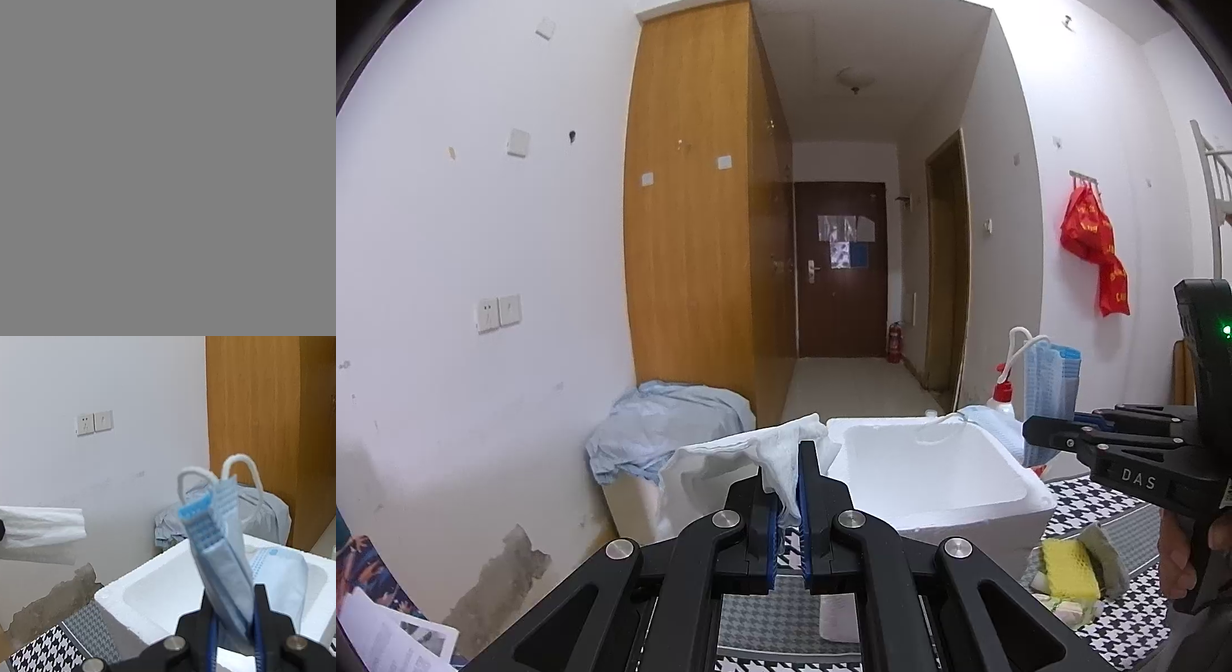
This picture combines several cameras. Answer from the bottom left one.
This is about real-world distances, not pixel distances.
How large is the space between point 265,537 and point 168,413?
815 millimetres

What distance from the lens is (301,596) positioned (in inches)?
5.36

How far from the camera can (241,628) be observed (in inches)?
3.44

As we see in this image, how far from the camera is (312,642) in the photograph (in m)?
0.066

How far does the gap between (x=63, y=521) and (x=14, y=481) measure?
2.867ft

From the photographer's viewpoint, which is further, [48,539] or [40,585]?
[40,585]

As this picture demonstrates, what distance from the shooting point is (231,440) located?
1507 millimetres

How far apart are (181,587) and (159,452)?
1.157 meters

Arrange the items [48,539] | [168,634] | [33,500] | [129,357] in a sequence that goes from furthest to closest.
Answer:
[129,357] > [33,500] > [48,539] > [168,634]

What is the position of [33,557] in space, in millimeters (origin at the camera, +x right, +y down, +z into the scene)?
(-116, 41, 205)

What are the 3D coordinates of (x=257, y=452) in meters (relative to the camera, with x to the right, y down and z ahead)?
(0.479, -0.292, 1.404)

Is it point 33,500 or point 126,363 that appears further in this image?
point 126,363

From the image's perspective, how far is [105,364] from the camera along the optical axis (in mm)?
1059

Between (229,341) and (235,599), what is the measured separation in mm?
1564

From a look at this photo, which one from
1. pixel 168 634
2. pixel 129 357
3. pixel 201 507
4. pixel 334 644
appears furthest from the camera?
pixel 129 357

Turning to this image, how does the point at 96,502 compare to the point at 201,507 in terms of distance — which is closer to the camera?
the point at 201,507

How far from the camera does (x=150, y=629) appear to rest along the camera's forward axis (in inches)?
7.11

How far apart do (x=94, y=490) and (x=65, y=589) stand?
0.461 m

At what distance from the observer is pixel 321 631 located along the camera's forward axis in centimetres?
14.6

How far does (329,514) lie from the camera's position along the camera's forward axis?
6.543ft

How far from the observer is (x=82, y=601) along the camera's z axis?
3.959 feet

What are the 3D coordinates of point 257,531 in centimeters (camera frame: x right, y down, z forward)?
(41.8, 13.1, 121.1)

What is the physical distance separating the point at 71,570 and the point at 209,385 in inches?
49.33
